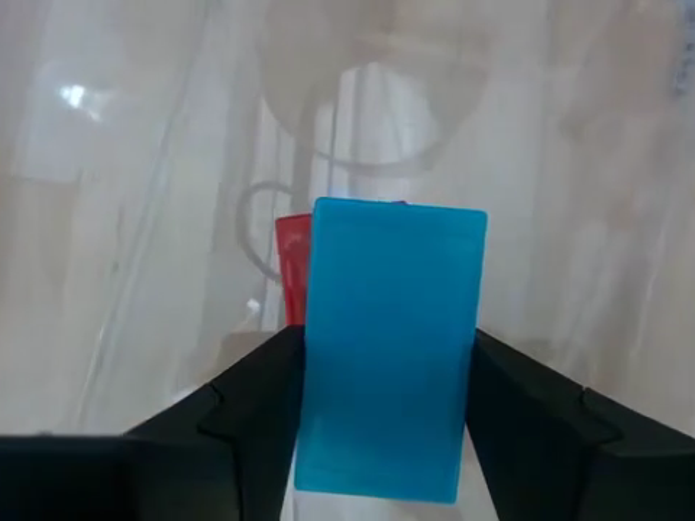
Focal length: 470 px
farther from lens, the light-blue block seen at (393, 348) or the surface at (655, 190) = surface at (655, 190)
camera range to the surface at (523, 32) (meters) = 0.138
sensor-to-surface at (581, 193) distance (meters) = 0.133
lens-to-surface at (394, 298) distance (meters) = 0.095
